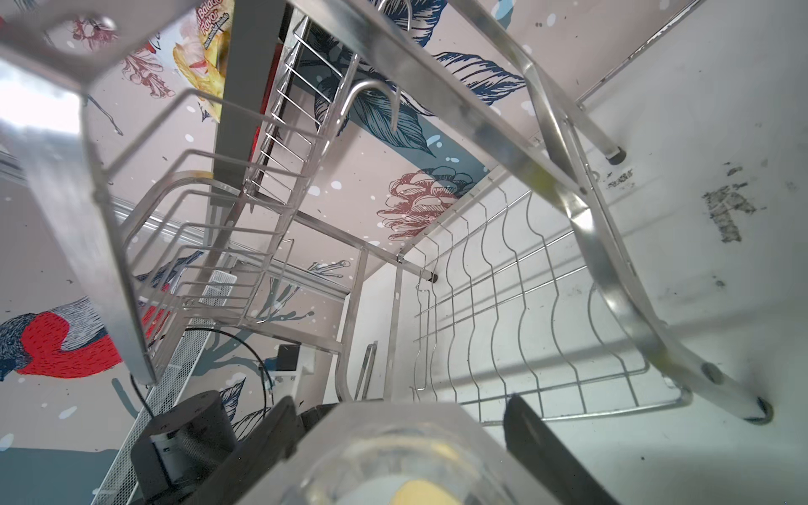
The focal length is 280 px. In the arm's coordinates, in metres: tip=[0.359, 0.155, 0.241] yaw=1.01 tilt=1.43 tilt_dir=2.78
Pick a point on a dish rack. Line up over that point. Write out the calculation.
Dish rack: at (489, 270)
Going straight down, the gripper lands at: (682, 496)
Error right in the picture ~ -0.076 m
Error up in the picture ~ 0.250 m
Picture right, in the arm's axes = (cos(yaw), sin(yaw)) = (cos(1.01), sin(1.01)) = (0.532, 0.847)
Picture up, in the arm's axes = (-sin(yaw), cos(yaw)) = (-0.847, 0.532)
Move = error right * picture right + error up * picture up = -0.076 * (0.532, 0.847) + 0.250 * (-0.847, 0.532) = (-0.252, 0.069) m
New position = tip + move = (0.359, 0.155) + (-0.252, 0.069) = (0.107, 0.224) m
Distance to move = sqrt((-0.252)**2 + 0.069**2) = 0.261 m
Lined up to begin with (within 0.02 m)? 0.261 >= 0.02, so no
